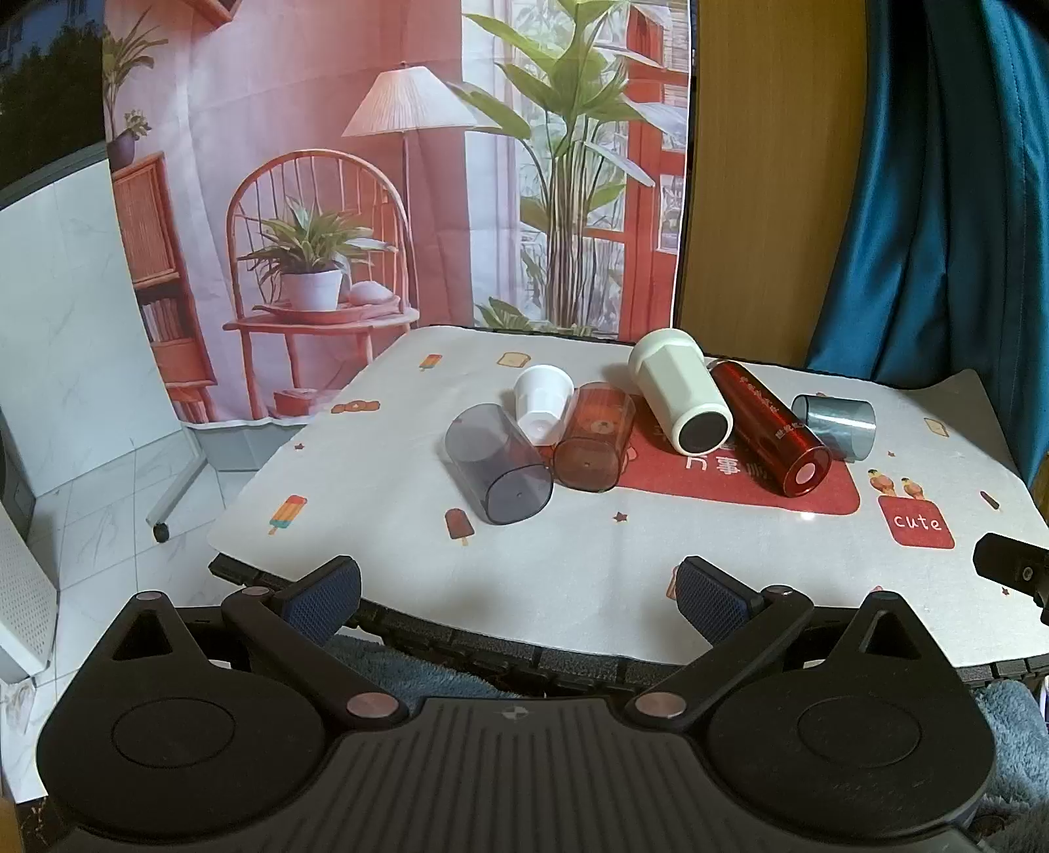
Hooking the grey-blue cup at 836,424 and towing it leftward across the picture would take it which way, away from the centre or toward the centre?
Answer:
toward the centre
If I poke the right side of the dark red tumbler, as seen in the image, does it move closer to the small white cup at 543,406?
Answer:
yes
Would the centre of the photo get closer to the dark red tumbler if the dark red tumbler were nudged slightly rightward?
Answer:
no
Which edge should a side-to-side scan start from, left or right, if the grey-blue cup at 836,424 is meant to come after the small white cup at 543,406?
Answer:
left
